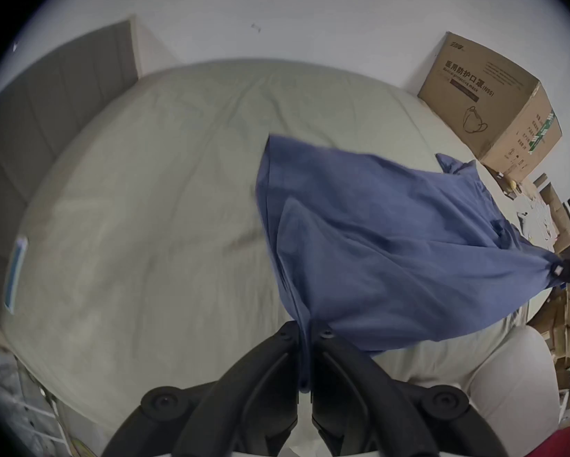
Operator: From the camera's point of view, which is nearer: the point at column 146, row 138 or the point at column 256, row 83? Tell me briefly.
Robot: Going with the point at column 146, row 138.
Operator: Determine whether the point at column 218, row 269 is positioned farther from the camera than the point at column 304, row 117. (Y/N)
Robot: N.
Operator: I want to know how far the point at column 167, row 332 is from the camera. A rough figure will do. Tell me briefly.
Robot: Its depth is about 6 in.
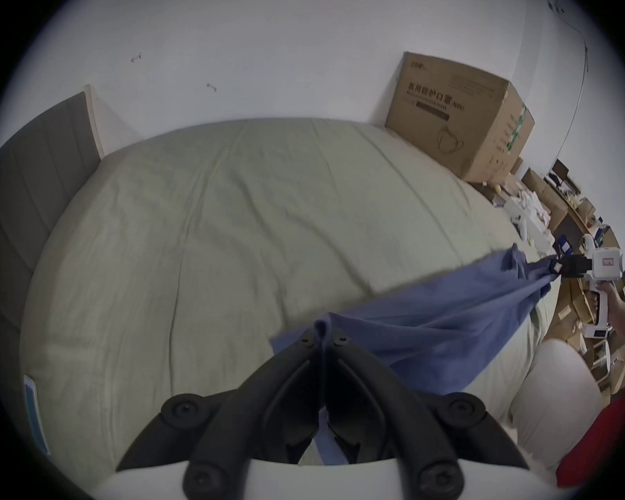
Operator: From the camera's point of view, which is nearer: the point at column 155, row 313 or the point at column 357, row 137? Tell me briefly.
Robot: Going with the point at column 155, row 313.
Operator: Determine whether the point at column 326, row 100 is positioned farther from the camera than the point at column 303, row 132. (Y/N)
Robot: Y.
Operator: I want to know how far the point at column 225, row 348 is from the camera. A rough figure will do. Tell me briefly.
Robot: Its depth is about 7 in.
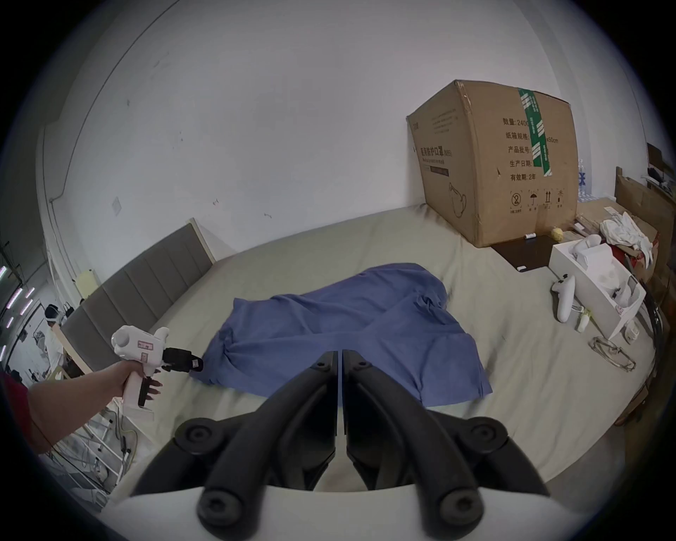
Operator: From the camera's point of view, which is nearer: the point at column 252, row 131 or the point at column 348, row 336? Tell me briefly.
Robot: Going with the point at column 348, row 336.
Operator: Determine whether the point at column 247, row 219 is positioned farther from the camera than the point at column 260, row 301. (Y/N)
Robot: Y.
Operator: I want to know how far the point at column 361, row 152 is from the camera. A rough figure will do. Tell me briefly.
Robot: Its depth is about 37 in.
